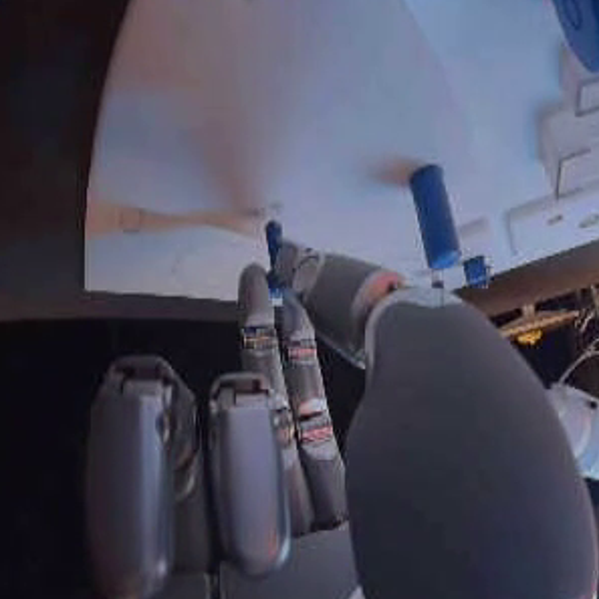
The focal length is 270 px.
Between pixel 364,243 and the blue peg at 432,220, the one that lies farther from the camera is pixel 364,243.
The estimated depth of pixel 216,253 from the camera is 18.1 centimeters.
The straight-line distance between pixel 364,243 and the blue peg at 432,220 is 9.1 centimeters.
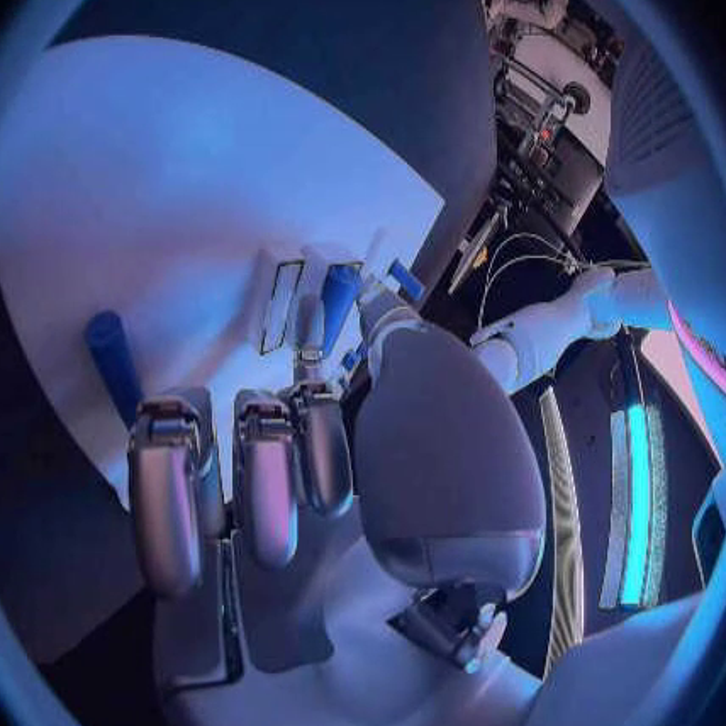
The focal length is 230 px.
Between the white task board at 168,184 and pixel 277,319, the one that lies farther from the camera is pixel 277,319.
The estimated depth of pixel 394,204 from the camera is 18.4 centimeters.
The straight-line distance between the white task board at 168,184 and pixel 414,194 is 20.8 centimeters.
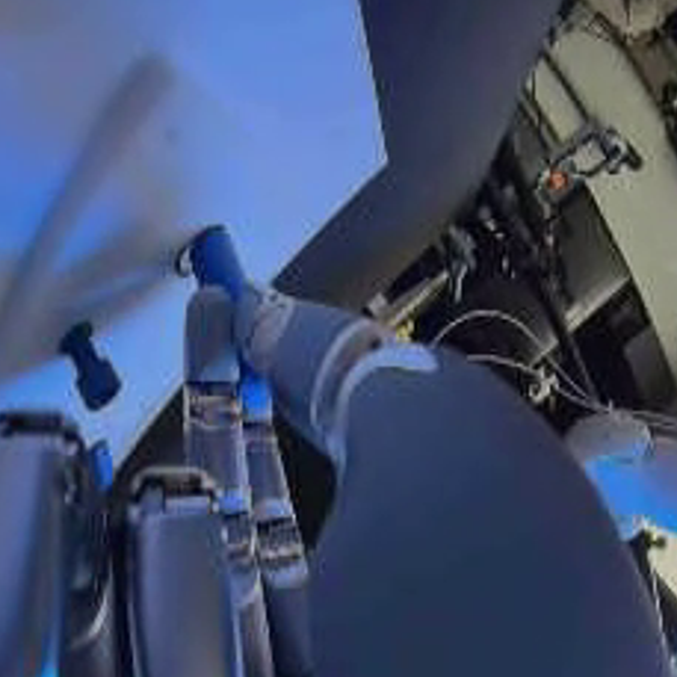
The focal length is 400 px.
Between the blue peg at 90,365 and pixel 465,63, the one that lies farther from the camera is pixel 465,63.
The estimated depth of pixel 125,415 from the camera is 20.6 centimeters.
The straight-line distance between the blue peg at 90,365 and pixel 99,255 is 2.9 centimeters.
